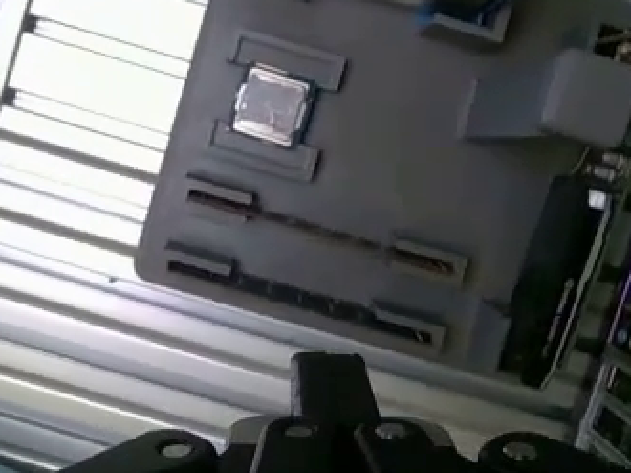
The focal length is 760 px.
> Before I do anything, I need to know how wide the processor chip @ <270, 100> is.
3.7 cm
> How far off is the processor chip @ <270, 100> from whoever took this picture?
37.4 cm
